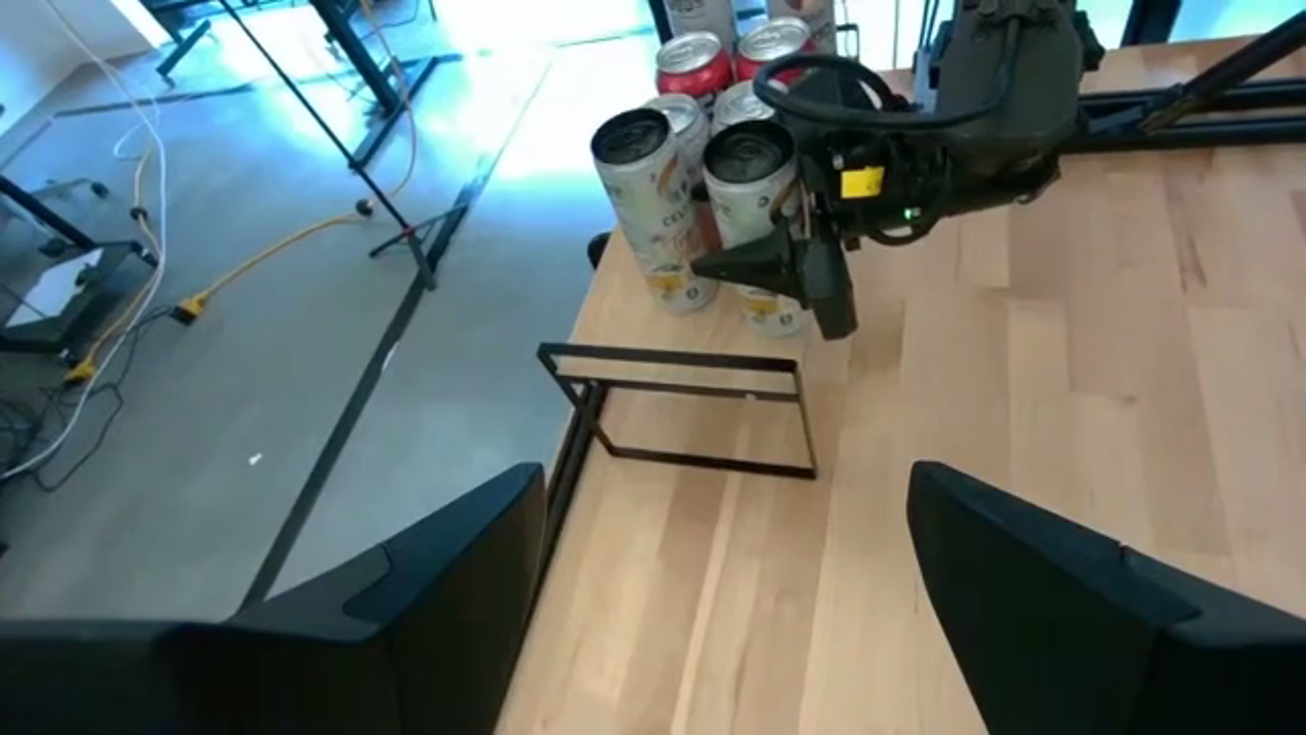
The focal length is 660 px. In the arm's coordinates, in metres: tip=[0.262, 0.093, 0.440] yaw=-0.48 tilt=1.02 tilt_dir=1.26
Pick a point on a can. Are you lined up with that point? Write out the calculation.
Can: at (754, 188)
Going straight down, the gripper lands: below the image
Gap right in the image ≈ 0.004 m
Gap up in the image ≈ 0.285 m
Image right, in the arm's axes = (cos(yaw), sin(yaw)) = (cos(-0.48), sin(-0.48)) = (0.887, -0.462)
Image up, in the arm's axes = (-sin(yaw), cos(yaw)) = (0.462, 0.887)
Move = gap right × image right + gap up × image up = 0.004 × (0.887, -0.462) + 0.285 × (0.462, 0.887) = (0.135, 0.251) m
New position = tip + move = (0.262, 0.093) + (0.135, 0.251) = (0.397, 0.344) m
Length of the move = √(0.135² + 0.251²) = 0.285 m
Lined up (within 0.02 m)? 0.285 ≥ 0.02, so no
